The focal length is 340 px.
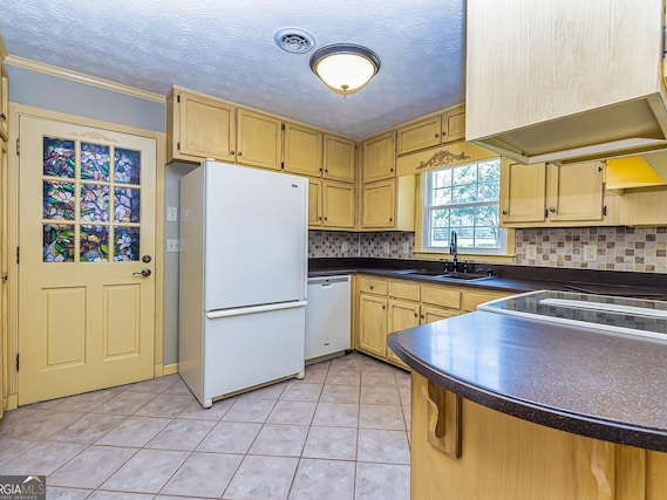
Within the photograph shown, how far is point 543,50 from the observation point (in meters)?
0.73

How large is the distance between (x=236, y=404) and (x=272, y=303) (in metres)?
0.72

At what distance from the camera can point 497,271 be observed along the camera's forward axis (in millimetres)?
2671

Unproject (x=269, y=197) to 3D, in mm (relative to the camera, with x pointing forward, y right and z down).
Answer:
(2490, -466, -386)

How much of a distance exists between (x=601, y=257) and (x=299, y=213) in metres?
2.12

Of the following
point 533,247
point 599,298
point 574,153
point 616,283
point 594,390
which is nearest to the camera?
point 594,390

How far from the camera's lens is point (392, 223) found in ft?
10.8

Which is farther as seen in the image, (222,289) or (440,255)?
(440,255)

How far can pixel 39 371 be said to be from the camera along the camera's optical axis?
2.35 metres

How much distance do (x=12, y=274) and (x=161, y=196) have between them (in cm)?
104

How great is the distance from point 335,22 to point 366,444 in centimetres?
225

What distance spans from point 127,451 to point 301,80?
2.47 metres

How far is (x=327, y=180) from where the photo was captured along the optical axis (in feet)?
11.2

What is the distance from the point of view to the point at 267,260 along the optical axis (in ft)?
8.22

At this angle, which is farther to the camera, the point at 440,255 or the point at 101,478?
the point at 440,255

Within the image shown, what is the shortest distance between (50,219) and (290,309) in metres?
1.75

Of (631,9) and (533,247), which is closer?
(631,9)

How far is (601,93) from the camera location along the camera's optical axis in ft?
2.12

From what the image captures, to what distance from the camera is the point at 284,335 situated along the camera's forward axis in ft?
8.64

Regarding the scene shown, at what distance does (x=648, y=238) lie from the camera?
1.95 metres

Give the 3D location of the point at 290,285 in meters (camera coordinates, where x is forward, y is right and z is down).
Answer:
(2.64, -0.33, 0.27)

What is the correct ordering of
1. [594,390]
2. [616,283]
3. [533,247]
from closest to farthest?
[594,390], [616,283], [533,247]

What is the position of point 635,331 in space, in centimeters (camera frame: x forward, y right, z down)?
(88, 82, 22)
